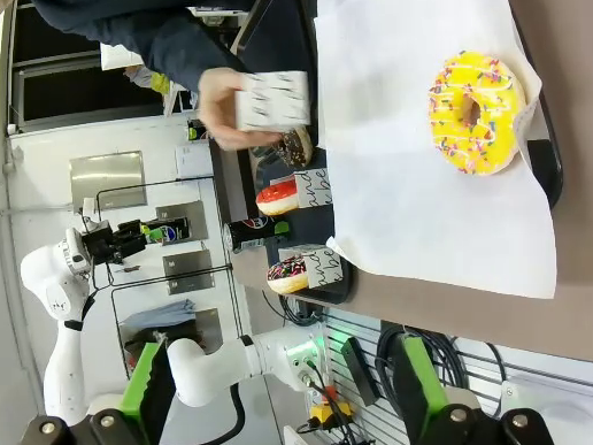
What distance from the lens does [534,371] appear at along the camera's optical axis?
1.444 feet

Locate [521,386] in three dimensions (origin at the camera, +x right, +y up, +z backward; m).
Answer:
(0.297, -0.212, -0.460)

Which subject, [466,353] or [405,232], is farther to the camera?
[466,353]

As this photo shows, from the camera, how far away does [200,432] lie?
2850 mm

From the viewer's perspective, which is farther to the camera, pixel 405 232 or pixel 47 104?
pixel 47 104

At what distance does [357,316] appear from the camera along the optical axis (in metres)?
0.87

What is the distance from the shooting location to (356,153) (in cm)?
46.1

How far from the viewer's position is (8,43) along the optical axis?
108.57 inches

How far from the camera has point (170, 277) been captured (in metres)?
3.09

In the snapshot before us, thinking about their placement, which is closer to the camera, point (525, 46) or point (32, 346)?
point (525, 46)

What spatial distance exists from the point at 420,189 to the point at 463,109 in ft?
0.36

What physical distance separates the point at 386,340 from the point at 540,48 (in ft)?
1.98

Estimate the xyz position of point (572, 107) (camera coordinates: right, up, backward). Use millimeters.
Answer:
(196, 81, -241)

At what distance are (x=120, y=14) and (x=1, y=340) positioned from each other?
2.46 meters

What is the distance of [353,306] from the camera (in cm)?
58.2

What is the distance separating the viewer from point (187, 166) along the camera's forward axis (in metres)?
3.20

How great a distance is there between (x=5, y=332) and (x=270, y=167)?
248.8cm

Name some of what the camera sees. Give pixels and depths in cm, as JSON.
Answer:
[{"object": "yellow sprinkled donut", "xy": [475, 114], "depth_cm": 29.0}]
